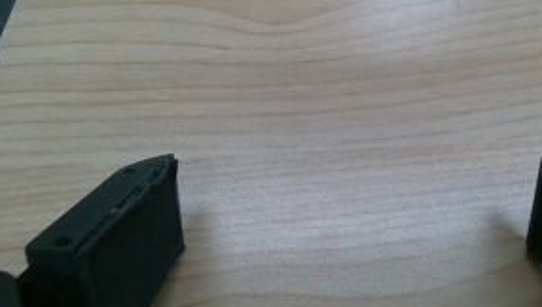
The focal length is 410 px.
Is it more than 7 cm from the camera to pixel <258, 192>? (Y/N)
Y
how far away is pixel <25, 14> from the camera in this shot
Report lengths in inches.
5.8 in
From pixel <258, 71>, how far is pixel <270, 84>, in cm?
0.6 cm
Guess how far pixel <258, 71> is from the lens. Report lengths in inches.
5.0 in
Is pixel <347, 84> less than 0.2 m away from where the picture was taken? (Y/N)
Y
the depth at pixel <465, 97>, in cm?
11.4 cm
